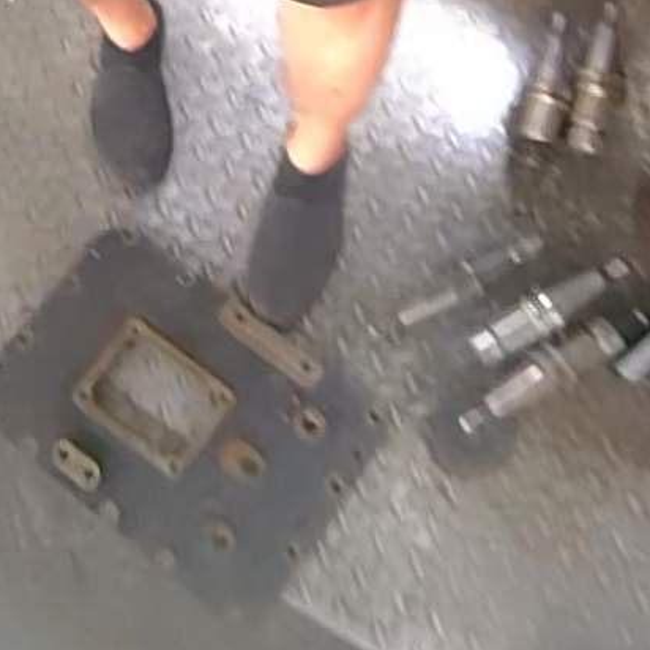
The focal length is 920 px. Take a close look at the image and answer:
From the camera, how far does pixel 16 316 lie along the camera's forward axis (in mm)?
1001

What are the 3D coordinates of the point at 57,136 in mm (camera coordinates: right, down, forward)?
(-318, -224, 1052)

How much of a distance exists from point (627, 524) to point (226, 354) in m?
0.448

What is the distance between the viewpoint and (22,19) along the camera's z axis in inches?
41.82

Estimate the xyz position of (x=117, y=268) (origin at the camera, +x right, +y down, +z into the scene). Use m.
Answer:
(-0.234, -0.064, 1.021)

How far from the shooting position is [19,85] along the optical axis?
3.459 feet

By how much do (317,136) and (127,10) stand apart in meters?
0.261

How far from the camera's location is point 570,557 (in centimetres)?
100.1

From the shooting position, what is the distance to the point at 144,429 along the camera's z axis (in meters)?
0.987

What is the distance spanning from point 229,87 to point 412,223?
0.894 ft

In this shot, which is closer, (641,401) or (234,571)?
(234,571)

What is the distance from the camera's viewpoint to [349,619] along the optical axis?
97.8cm

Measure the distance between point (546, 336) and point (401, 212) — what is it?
212mm

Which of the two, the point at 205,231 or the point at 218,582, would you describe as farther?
the point at 205,231

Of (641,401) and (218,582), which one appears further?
(641,401)

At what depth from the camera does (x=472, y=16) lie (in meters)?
1.155

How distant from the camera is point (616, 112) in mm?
1104

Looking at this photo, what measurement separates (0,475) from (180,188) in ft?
1.707

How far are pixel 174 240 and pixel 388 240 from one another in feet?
0.805

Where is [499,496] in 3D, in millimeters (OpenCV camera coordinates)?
(178, 173, 1010)

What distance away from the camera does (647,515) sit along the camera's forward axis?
1011 millimetres
